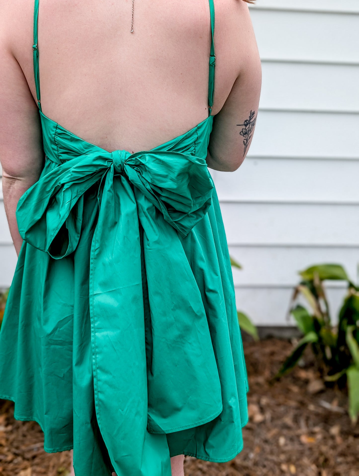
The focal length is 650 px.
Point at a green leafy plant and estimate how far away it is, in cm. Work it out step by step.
Position in the image: (327, 334)
Edge pixels: (314, 265), (353, 421)
Size in pixels = √((353 - 314)² + (421 - 265)²) = 161 px
True size ≈ 41.3 cm
Distance = focal length × true size / size in pixels = 650 × 41.3 / 161 = 166.7 cm
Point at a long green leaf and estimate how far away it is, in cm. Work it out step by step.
Position in the image: (297, 353)
Edge pixels: (275, 377), (314, 332)
Size in pixels = √((314 - 275)² + (377 - 332)²) = 60 px
True size ≈ 14.9 cm
Distance = focal length × true size / size in pixels = 650 × 14.9 / 60 = 161.4 cm
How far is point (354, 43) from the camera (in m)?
1.671
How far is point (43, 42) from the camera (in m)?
0.885
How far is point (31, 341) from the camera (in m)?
1.024
